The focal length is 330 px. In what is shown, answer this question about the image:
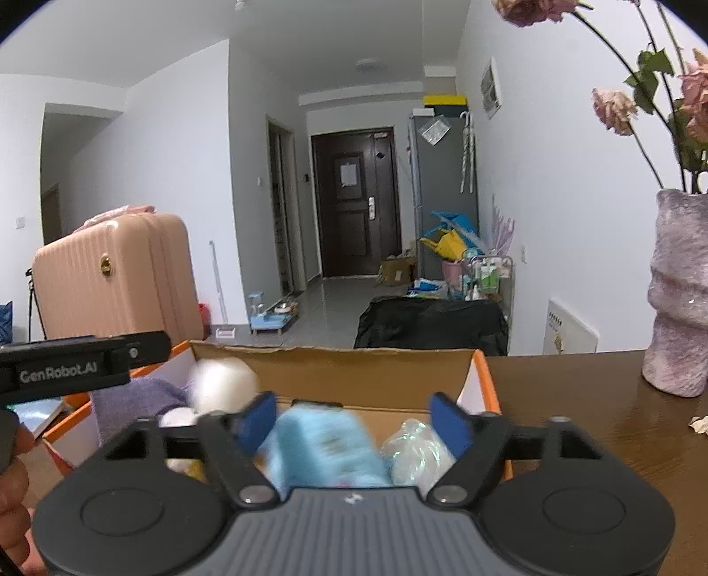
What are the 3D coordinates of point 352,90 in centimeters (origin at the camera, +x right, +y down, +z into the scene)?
(-3.6, -299.1, 355.5)

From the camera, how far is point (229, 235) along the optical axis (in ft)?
8.223

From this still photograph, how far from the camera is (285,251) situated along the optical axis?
3.561m

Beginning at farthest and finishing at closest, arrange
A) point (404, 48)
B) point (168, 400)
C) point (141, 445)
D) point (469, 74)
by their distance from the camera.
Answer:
point (404, 48), point (469, 74), point (168, 400), point (141, 445)

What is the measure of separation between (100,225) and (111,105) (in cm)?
337.9

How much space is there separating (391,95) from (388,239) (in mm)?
2041

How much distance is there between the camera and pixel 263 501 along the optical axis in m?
0.054

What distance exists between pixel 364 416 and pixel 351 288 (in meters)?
3.830

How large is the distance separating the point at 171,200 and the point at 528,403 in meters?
3.032

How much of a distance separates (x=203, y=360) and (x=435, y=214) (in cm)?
248.8

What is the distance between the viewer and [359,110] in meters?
3.858

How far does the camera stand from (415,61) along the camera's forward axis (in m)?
2.749

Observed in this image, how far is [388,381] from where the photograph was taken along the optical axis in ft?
1.028

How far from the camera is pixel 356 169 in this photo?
166.05 inches

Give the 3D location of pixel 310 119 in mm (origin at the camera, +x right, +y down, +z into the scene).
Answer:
(-624, -2812, 3993)

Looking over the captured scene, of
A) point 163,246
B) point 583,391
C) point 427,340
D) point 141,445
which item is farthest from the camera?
point 427,340

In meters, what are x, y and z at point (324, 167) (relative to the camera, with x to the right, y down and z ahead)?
(-0.429, -2.126, 4.263)

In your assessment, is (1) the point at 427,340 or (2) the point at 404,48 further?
(2) the point at 404,48

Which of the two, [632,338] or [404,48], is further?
[404,48]

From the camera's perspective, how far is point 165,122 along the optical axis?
2222 mm

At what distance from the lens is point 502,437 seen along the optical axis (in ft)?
0.254

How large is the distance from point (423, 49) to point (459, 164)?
1.305 metres

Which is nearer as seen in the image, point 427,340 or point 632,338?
point 632,338
